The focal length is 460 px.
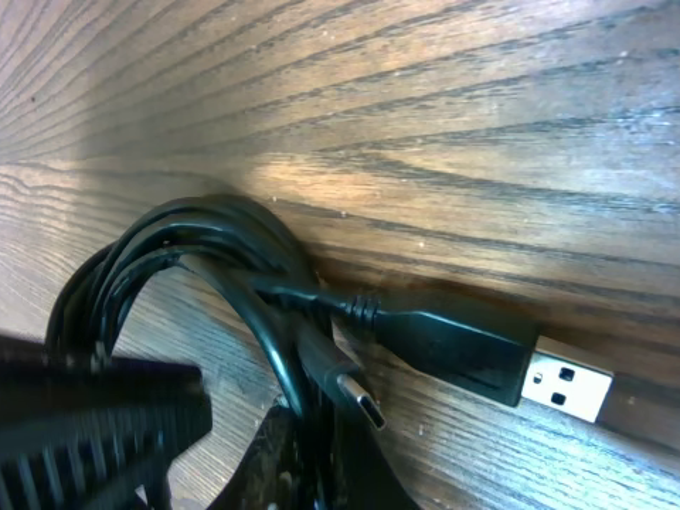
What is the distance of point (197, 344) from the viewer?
0.176m

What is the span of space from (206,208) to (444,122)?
0.240ft

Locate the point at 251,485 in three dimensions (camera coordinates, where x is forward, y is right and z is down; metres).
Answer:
(0.061, -0.012, 0.031)

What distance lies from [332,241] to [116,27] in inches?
4.43

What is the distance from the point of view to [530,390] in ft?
0.273

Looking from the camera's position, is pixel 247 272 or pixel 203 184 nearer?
pixel 247 272

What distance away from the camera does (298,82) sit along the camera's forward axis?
109 mm

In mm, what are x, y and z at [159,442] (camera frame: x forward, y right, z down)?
(120, -48, 50)

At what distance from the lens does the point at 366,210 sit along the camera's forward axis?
10.6 centimetres

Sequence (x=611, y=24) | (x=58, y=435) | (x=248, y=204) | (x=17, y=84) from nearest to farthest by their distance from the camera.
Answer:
(x=611, y=24)
(x=58, y=435)
(x=248, y=204)
(x=17, y=84)

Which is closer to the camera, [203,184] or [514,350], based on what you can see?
[514,350]

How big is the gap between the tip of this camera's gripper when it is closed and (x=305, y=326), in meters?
0.020

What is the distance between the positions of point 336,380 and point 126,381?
0.064 m

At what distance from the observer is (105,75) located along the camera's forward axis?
0.169m

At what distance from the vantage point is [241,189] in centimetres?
13.3

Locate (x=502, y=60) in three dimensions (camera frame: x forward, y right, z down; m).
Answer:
(0.078, 0.028, -0.033)

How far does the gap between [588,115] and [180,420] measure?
0.117 metres

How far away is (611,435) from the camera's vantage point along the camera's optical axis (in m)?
0.084

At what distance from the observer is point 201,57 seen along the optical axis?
13.0 centimetres

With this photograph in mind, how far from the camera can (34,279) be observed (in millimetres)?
303

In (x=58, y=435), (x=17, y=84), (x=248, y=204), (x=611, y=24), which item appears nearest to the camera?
(x=611, y=24)

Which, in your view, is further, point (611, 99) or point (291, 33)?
point (291, 33)

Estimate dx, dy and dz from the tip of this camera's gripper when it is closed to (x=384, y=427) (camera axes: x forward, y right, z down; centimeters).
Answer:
(2.6, 1.4, 1.1)

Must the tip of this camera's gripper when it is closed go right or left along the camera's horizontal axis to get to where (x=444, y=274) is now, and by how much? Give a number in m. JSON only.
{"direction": "right", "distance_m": 0.024}

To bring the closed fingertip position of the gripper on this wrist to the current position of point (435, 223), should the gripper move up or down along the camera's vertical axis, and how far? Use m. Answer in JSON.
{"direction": "up", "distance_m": 0.041}
